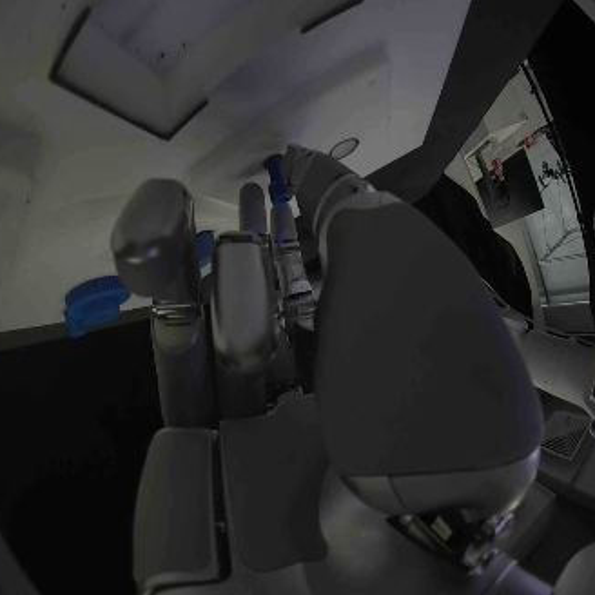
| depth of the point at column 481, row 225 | 44 inches |
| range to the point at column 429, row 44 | 3 inches |
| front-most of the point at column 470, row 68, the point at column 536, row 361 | the point at column 470, row 68 |
